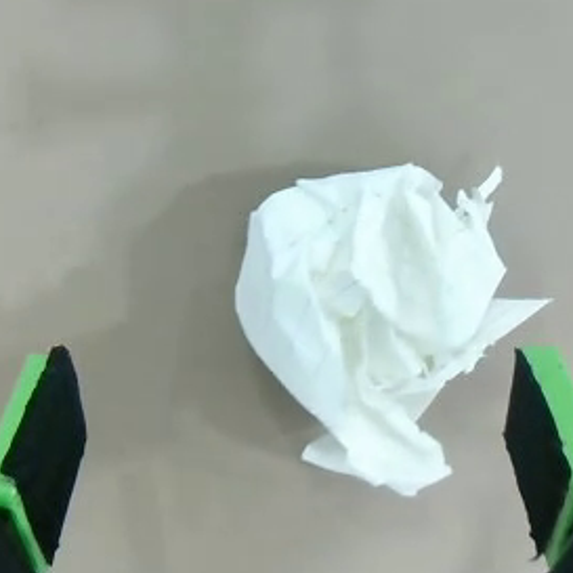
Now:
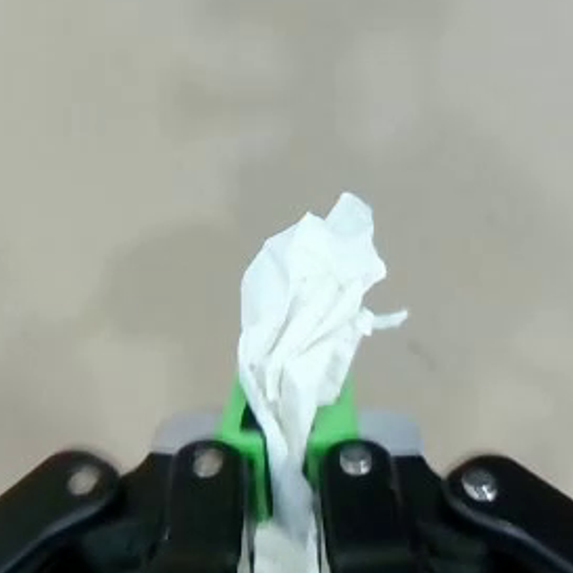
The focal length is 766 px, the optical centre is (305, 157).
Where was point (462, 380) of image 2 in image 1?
out of view
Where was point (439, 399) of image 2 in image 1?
out of view
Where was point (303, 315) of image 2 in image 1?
moved
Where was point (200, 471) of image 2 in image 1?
on the gripper
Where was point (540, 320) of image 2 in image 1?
out of view
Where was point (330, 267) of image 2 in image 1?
moved
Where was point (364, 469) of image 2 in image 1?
on the gripper
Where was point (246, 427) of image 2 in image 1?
on the gripper
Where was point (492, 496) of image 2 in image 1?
on the gripper
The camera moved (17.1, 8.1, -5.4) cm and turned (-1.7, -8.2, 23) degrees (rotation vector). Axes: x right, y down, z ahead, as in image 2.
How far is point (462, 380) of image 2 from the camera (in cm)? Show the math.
Match in image 1: out of view, so can't triangulate
Depth ≈ 26.1 cm
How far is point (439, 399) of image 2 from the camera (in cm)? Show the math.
Match in image 1: out of view, so can't triangulate
Depth ≈ 26.1 cm
